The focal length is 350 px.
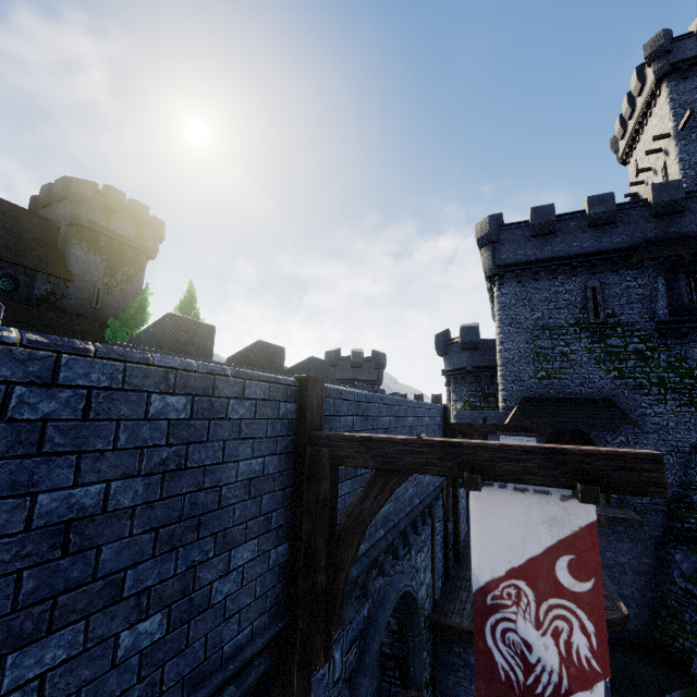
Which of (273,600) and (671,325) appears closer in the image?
(273,600)

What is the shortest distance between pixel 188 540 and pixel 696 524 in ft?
76.9

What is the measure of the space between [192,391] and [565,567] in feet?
12.0

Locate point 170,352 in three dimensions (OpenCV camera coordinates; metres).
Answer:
(-3.47, 0.07, 6.79)

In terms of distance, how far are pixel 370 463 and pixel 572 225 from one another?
2377 cm

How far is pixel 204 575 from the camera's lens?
2.79 m

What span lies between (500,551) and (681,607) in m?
20.8

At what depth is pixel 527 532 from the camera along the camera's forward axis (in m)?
3.37

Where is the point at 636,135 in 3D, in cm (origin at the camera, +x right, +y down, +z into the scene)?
(2568, -1898, 3106)

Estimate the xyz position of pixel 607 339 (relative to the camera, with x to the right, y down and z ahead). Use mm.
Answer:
(14705, -526, 19812)

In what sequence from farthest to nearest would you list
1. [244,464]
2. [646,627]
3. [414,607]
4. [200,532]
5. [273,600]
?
1. [646,627]
2. [414,607]
3. [273,600]
4. [244,464]
5. [200,532]

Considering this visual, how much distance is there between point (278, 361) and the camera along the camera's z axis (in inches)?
432

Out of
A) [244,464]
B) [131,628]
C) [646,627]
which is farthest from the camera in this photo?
[646,627]

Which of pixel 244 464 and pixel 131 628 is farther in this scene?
pixel 244 464

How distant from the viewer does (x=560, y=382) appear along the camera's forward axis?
20.4 meters

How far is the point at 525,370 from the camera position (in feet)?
69.8

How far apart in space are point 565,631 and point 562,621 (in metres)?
0.08

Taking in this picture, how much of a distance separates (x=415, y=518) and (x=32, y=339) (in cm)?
950

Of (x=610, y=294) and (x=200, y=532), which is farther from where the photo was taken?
(x=610, y=294)

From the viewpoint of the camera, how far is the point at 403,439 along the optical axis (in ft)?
11.5

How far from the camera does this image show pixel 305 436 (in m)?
3.99

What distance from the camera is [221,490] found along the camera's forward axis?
300cm

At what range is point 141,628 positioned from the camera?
2.31 metres
